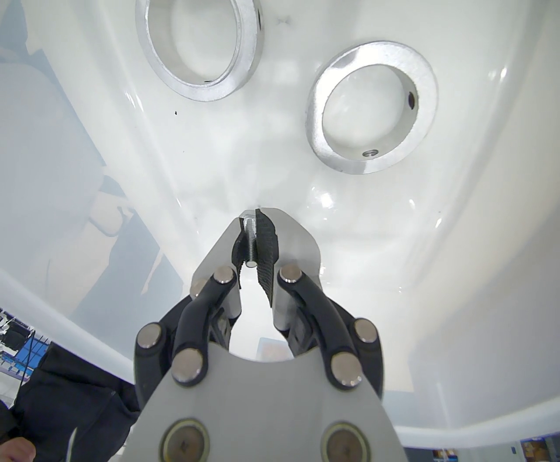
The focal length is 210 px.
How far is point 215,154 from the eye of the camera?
4.85 inches

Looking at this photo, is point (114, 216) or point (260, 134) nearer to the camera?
point (260, 134)

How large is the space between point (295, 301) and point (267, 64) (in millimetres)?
100

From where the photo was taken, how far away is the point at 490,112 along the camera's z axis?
8.4cm

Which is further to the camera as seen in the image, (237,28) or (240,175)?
(240,175)

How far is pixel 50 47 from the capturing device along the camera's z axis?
0.097 metres

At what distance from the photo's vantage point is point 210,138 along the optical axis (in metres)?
0.117

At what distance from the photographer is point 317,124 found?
0.291ft

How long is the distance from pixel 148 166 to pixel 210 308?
108mm

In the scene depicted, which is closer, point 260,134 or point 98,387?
point 260,134

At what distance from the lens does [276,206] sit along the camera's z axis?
140 millimetres

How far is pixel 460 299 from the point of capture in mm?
167

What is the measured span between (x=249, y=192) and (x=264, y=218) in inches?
1.06

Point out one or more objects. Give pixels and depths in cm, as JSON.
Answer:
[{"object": "small threaded bolt", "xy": [250, 245], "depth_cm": 12.3}, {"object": "tray", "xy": [209, 175], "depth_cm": 13.3}]

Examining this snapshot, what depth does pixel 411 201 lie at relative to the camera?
4.74 inches

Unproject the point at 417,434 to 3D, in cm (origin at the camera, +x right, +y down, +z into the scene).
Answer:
(8.4, 12.0, 10.6)

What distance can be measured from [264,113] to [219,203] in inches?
2.67

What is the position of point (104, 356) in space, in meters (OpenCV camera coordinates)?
(-0.083, 0.067, 0.102)
